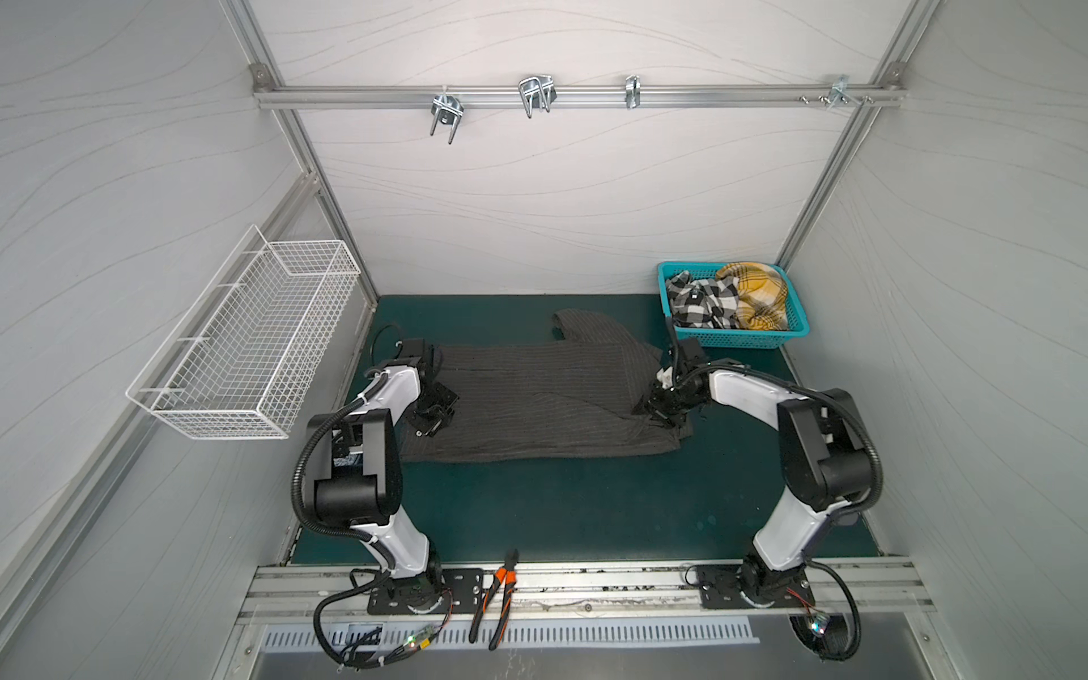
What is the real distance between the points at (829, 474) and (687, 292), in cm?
69.5
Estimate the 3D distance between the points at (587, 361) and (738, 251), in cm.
53.8
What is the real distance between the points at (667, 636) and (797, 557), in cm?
26.8
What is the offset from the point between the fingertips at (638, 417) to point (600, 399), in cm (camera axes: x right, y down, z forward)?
-8.2, -3.2, 6.1
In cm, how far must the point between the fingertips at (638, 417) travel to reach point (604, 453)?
11.6
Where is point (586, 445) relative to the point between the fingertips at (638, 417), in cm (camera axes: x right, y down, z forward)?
-12.2, 5.6, -2.9
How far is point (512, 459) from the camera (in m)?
0.912
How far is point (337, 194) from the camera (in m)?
1.021
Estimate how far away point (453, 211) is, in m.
1.059
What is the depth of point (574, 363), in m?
1.086
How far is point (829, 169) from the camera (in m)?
0.965
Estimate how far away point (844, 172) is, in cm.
95.8
